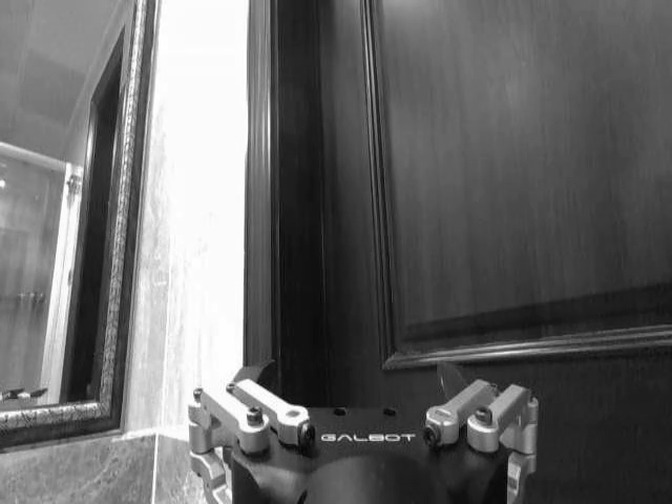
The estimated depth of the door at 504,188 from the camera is 16.7 inches.
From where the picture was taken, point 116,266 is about 29.4 inches away.
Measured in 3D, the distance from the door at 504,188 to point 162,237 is 31.1 inches.
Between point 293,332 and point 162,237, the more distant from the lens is point 162,237.
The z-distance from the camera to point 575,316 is 14.0 inches.
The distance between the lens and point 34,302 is 30.7 inches.
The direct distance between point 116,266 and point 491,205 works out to 29.8 inches.
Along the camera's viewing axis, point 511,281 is 15.9 inches out.
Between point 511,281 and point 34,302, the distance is 38.7 inches.
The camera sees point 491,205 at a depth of 17.0 inches.
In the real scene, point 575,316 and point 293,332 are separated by 14.8 inches, point to point.
